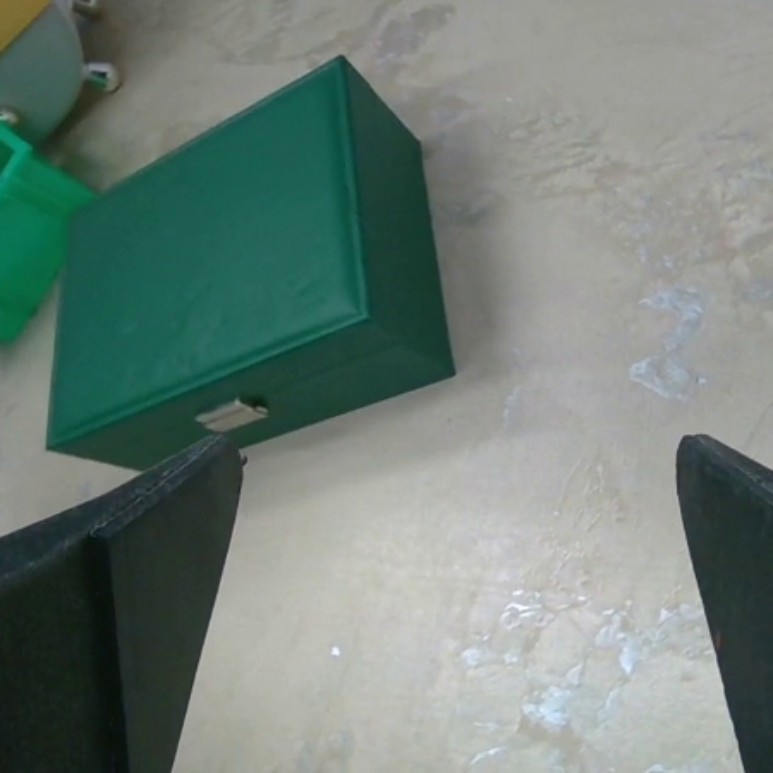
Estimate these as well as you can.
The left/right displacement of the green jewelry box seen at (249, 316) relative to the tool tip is 108 mm to the left.
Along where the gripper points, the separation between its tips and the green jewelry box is 179 mm.
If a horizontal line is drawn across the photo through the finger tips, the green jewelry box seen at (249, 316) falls above it.
